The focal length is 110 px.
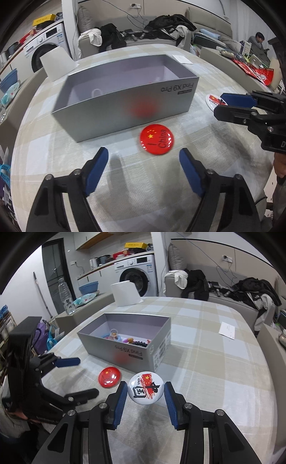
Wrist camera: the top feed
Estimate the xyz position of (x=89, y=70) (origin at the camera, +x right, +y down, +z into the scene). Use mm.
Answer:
(-89, -86, 154)

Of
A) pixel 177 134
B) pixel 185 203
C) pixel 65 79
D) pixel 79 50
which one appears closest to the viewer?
pixel 185 203

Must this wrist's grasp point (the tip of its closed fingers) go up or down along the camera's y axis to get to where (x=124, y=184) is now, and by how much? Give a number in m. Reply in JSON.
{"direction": "down", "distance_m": 0.033}

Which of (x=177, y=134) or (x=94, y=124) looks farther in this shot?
(x=177, y=134)

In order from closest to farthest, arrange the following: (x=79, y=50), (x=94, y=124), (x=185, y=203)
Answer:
(x=185, y=203) → (x=94, y=124) → (x=79, y=50)

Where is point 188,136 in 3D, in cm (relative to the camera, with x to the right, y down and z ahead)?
(6.2, 2.0, 14.0)

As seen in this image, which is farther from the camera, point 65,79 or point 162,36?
point 162,36

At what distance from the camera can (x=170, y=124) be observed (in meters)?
0.153

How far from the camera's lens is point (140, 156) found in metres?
0.125

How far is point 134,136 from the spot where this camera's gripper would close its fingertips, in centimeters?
2.2

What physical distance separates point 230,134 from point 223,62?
317mm

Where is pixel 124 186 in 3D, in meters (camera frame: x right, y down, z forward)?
(-0.021, 0.070, 0.103)

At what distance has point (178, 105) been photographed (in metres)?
0.147

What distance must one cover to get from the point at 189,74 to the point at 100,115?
0.128 metres

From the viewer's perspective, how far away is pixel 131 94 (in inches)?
4.27

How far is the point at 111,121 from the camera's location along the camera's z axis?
0.416ft

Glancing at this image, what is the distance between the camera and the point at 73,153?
0.126 metres

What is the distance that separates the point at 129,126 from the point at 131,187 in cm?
7.8

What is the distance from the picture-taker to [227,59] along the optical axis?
0.273 metres

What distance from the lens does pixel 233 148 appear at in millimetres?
121

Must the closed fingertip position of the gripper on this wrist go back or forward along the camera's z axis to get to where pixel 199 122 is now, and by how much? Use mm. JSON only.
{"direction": "forward", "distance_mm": 23}

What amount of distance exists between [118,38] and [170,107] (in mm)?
1244

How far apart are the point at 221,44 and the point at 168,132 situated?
1930 millimetres

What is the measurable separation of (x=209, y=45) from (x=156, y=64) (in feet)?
6.313

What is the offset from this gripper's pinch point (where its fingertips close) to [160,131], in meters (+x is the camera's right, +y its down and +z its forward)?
(0.022, -0.022, 0.007)

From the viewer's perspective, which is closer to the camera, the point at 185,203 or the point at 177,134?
the point at 185,203

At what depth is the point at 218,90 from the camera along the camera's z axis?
0.209m
